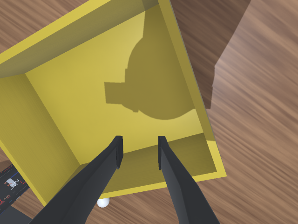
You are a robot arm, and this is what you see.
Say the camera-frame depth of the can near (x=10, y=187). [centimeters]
28.6 cm
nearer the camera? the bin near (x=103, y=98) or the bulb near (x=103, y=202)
the bin
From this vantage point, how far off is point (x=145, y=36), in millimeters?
227 mm
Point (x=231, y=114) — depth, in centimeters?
24.6 cm
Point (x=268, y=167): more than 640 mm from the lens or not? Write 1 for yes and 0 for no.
0
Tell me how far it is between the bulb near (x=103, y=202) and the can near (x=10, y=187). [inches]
6.0 in
